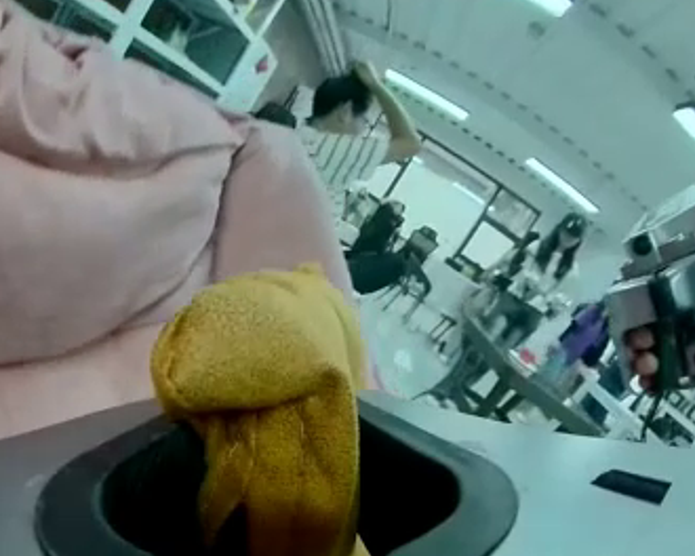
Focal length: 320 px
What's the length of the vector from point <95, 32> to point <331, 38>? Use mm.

about 3242 mm

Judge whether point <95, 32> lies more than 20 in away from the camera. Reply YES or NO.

YES

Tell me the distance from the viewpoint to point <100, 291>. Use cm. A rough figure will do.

about 18 cm

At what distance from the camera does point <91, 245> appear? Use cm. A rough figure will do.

about 16 cm

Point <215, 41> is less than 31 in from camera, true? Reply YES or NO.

NO

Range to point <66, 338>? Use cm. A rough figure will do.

about 17 cm

